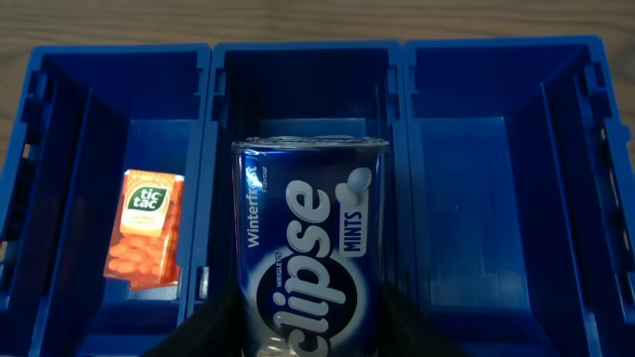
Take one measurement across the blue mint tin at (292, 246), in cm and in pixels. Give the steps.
Actual size ≈ 3.3 cm
Edge pixels: (237, 246), (380, 246)
Size in the image = 380 - 237 = 143 px
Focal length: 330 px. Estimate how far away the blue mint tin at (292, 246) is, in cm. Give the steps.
Distance = focal length * actual size / size in the image = 330 * 3.3 / 143 = 7.6 cm
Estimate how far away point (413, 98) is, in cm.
16.5
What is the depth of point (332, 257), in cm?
7.2
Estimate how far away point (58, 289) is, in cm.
17.7
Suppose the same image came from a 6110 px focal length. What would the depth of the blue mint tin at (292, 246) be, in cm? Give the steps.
Distance = focal length * actual size / size in the image = 6110 * 3.3 / 143 = 141.0 cm
